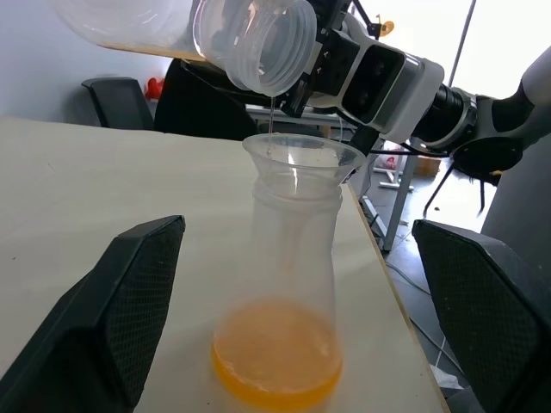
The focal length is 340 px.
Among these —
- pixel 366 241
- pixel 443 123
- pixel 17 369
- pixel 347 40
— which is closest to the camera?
pixel 17 369

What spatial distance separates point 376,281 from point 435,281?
28.5 cm

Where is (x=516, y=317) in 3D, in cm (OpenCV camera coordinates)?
(4.3, 2.0, 6.1)

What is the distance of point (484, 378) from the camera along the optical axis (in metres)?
0.07

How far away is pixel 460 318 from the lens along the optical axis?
0.251 ft

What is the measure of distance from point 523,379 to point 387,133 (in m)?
0.20

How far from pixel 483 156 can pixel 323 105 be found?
183 mm

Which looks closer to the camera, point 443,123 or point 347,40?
point 347,40

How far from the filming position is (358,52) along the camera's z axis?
0.689 feet

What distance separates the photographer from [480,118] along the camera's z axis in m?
0.31

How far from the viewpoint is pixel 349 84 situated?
21.6cm

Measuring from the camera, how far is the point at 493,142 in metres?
0.30

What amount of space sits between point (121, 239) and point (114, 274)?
0.51 inches

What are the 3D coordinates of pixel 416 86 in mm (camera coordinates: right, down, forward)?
(89, -78, 216)

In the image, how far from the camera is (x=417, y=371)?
0.26 meters

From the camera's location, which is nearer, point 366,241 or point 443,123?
point 443,123

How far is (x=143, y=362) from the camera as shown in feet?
0.23

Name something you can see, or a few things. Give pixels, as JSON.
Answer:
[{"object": "funnel", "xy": [303, 157]}]
